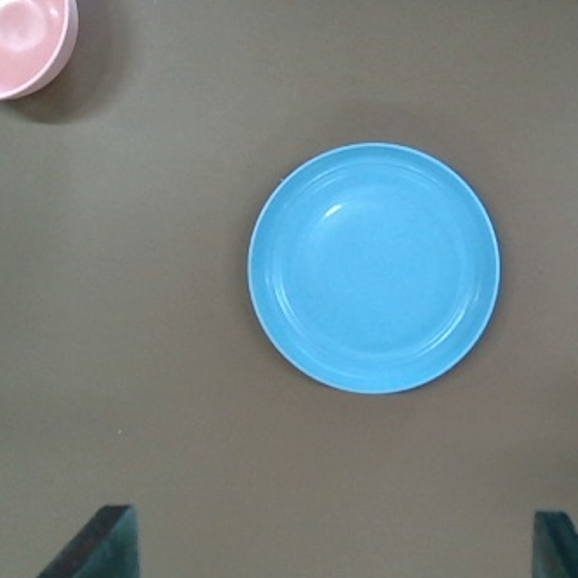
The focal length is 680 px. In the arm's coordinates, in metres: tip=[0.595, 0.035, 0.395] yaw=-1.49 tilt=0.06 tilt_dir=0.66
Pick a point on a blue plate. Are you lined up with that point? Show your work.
Blue plate: pixel (373, 267)
Going straight down, the gripper lands at: (384, 323)
Offset right in the picture ≈ -0.008 m
Offset up in the picture ≈ 0.046 m
Picture right, in the arm's axes = (cos(yaw), sin(yaw)) = (cos(-1.49), sin(-1.49)) = (0.081, -0.997)
Picture up, in the arm's axes = (-sin(yaw), cos(yaw)) = (0.997, 0.081)
Move = offset right × picture right + offset up × picture up = -0.008 × (0.081, -0.997) + 0.046 × (0.997, 0.081) = (0.045, 0.012) m
New position = tip + move = (0.595, 0.035) + (0.045, 0.012) = (0.640, 0.047) m
Distance to move = √(0.045² + 0.012²) = 0.047 m
Lined up (within 0.02 m)? 0.047 ≥ 0.02, so no
